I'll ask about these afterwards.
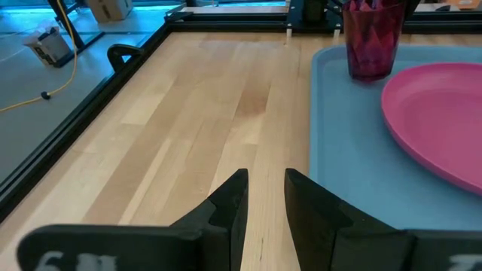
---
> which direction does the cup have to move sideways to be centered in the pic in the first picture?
left
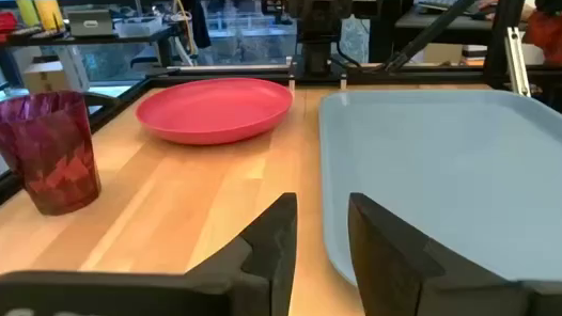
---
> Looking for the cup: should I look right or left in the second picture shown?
left
